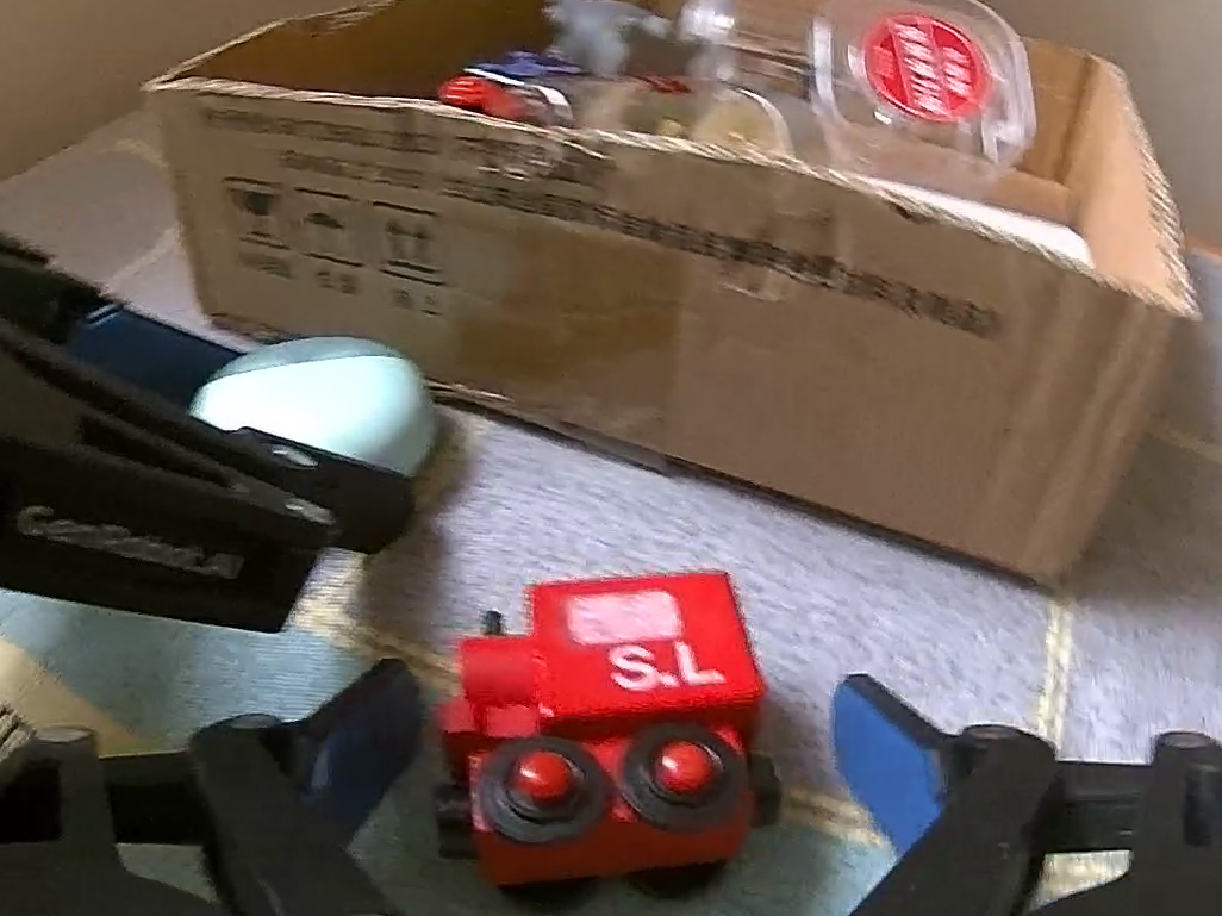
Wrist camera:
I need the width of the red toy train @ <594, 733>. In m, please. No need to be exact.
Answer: 0.05 m wide.
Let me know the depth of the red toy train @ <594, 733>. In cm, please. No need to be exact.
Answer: Estimated at 12 cm.
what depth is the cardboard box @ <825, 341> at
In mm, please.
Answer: 165 mm, roughly.
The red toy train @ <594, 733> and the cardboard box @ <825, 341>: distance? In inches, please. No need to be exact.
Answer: Close to 3 in.
